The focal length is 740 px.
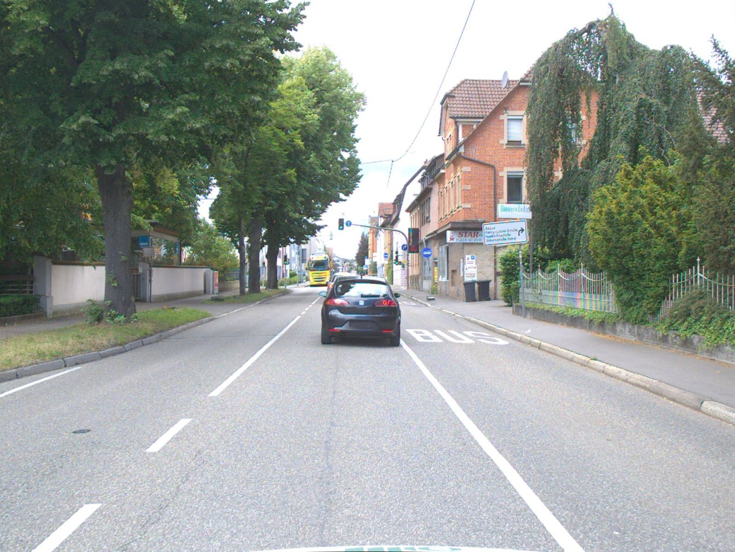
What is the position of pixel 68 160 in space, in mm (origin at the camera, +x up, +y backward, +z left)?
(2485, -16710, 6760)

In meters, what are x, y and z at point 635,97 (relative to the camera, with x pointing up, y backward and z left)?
(5.68, -24.87, -8.97)

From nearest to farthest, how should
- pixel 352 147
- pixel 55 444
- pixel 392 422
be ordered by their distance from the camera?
1. pixel 55 444
2. pixel 392 422
3. pixel 352 147

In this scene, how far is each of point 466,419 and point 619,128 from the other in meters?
20.1

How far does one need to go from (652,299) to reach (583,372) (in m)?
4.54

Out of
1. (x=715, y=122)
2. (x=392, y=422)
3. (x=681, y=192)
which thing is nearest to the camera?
(x=392, y=422)

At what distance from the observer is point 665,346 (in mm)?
14248

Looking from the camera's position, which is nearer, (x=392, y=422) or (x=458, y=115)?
(x=392, y=422)

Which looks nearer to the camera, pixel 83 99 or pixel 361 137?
pixel 83 99

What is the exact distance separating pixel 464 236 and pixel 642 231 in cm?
2443

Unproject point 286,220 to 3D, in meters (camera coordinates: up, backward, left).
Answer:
(4.04, -56.64, 6.20)

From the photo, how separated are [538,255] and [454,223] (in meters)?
7.16

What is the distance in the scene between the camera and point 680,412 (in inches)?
341

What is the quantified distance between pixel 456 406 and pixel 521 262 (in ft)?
80.5

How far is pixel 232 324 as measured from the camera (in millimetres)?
22975

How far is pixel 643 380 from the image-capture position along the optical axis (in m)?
11.0

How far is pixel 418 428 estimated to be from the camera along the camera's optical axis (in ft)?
24.5

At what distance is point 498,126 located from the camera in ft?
130

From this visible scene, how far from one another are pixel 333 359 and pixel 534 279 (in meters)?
15.9

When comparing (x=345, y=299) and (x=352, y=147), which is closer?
(x=345, y=299)

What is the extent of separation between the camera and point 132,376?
38.2 ft

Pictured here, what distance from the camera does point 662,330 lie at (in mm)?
14872

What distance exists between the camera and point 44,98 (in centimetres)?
1715
